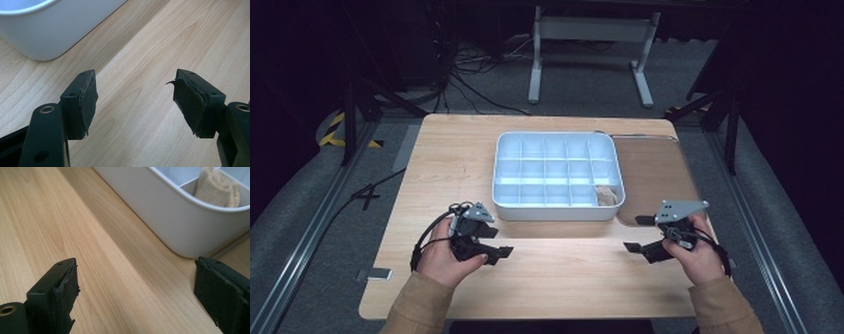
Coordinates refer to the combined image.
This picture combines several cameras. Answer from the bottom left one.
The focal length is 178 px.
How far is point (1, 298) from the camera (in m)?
0.175
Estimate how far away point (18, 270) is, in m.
0.190
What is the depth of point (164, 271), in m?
0.186
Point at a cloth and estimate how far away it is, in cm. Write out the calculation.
Position in the image: (216, 187)
Edges: (198, 178), (240, 196)
Apparent span = √((240 - 198)² + (196 - 178)²) = 46 px
Actual span ≈ 4.4 cm
Depth = focal length · actual span / apparent span = 178 · 4.4 / 46 = 17.0 cm
